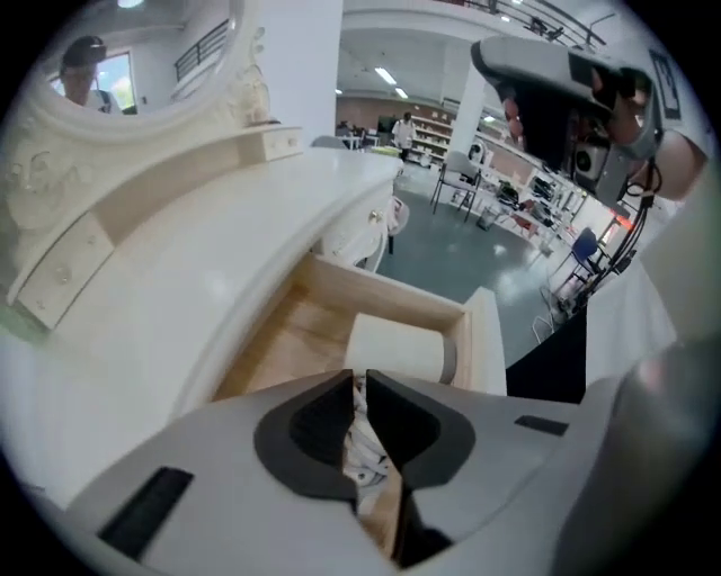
the spot at pixel [443, 201]-the spot at pixel [503, 324] closer to camera ... spot at pixel [503, 324]
deeper object, the spot at pixel [270, 326] vs the spot at pixel [515, 262] ... spot at pixel [515, 262]
the spot at pixel [356, 249] depth beyond the spot at pixel [368, 351] (m) ... 0.19
the spot at pixel [513, 353] depth (from camera) (m) ... 0.92
